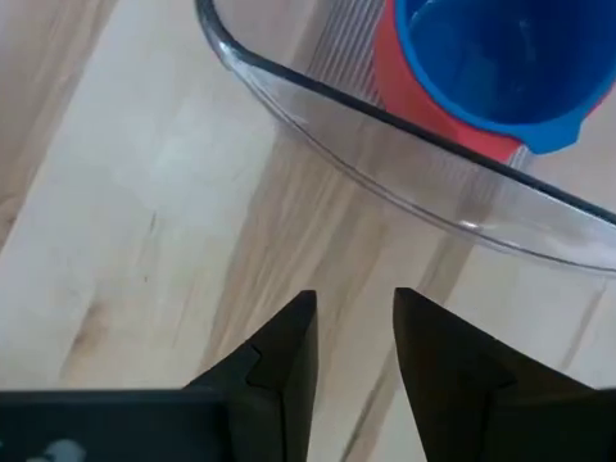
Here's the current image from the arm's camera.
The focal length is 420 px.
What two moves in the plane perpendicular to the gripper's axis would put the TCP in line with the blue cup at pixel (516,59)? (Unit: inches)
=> right 3.0 and up 2.6
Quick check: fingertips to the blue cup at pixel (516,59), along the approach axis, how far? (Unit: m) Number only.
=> 0.097
